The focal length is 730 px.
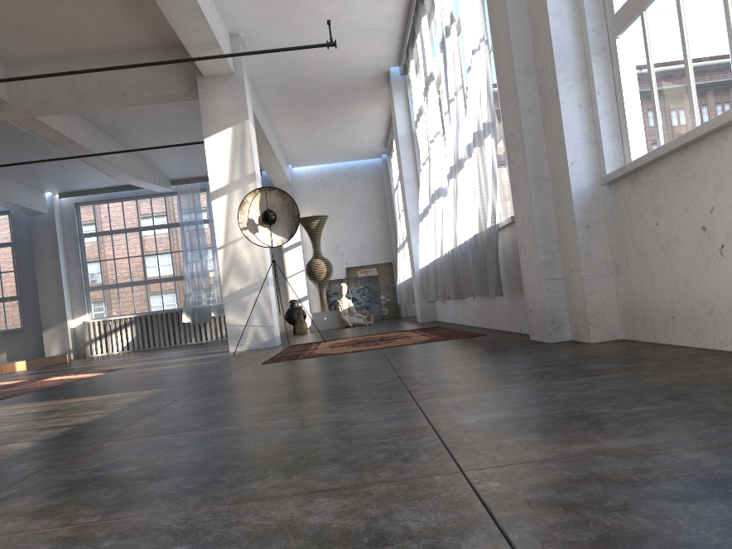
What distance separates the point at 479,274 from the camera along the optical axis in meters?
5.63

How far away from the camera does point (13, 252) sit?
18056 mm

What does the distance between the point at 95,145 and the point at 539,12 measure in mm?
10192

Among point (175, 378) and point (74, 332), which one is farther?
point (74, 332)

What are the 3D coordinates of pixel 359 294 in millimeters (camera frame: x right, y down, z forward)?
(-146, 488, 17977)

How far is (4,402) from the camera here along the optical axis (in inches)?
203

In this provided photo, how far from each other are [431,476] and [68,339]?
58.4ft

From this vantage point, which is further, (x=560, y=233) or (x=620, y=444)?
(x=560, y=233)

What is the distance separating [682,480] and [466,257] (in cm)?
510

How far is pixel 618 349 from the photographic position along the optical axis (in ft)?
11.0

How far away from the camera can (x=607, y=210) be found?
12.7 ft

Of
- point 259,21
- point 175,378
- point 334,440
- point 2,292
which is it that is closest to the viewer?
point 334,440

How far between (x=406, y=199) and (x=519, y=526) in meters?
10.5

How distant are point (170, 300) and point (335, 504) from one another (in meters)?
17.4

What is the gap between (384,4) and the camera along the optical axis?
8.97 metres

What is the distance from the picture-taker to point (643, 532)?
0.95 m

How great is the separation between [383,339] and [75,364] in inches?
291

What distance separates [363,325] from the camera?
14013 mm

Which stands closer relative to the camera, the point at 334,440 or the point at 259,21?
the point at 334,440

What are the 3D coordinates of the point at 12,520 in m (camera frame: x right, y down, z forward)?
(-0.72, 0.50, 1.52)

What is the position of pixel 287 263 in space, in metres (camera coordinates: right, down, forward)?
(-1.88, -0.26, 17.80)

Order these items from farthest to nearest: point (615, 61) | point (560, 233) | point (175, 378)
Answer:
point (175, 378) > point (560, 233) > point (615, 61)

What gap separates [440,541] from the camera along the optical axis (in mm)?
1025
